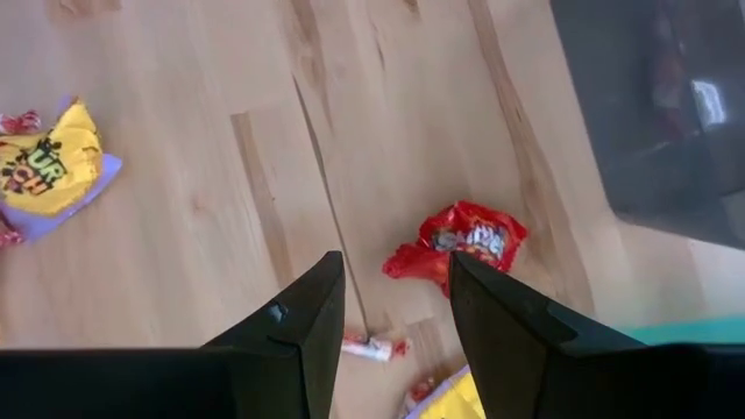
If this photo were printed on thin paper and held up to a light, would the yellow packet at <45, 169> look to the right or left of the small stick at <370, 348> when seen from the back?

right

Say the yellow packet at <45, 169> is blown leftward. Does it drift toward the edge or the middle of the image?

the edge

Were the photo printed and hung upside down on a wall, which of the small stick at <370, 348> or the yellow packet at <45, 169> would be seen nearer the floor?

the yellow packet

